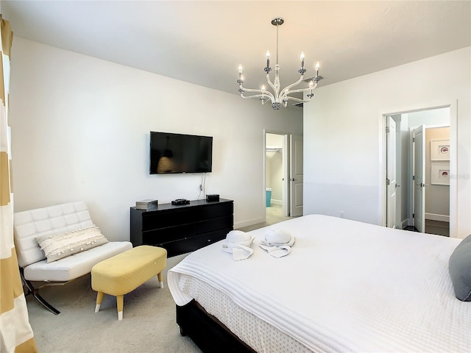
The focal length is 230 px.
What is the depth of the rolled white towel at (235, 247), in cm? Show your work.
Edges: (222, 249), (252, 249)
Actual span ~ 22.4 cm
Apparent span = 252 - 222 = 30 px
Distance = focal length * actual span / apparent span = 230 * 22.4 / 30 = 171.7 cm
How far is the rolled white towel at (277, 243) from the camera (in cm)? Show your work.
Edges: (264, 235), (291, 250)
Actual span ~ 23.3 cm
Apparent span = sqrt((291 - 264)**2 + (250 - 235)**2) = 31 px
Distance = focal length * actual span / apparent span = 230 * 23.3 / 31 = 172.9 cm
